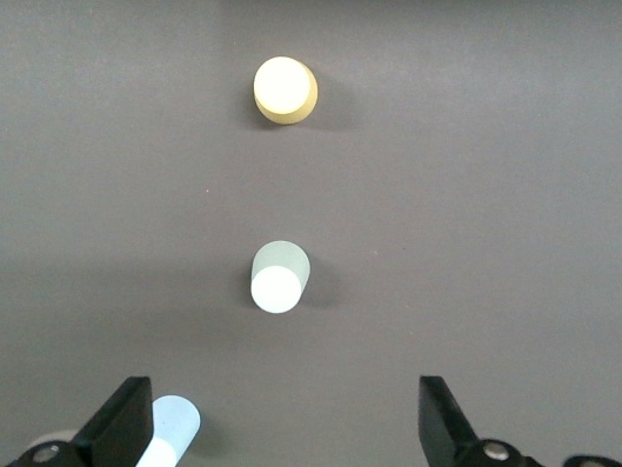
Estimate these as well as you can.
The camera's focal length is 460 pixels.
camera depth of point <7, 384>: 629 millimeters
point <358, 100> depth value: 549 millimeters
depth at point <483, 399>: 635 millimeters
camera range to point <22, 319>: 609 millimeters
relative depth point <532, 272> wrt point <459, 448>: 482 millimeters
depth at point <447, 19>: 530 millimeters
